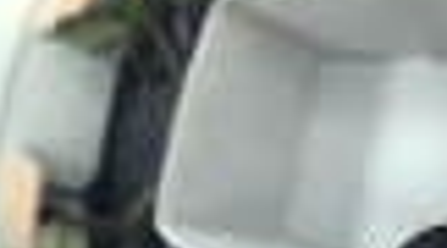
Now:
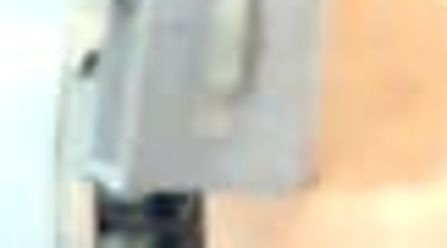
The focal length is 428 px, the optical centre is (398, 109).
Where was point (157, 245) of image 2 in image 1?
[91, 244]
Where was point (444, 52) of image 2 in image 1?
out of view
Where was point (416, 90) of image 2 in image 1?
out of view
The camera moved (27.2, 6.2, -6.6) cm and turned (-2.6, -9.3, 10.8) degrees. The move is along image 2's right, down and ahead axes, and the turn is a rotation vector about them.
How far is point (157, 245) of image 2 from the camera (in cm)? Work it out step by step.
In image 1: (91, 244)
Lens distortion: too large to triangulate
Depth ~ 213.2 cm
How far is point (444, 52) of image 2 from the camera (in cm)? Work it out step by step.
In image 1: out of view, so can't triangulate
Depth ~ 28.3 cm
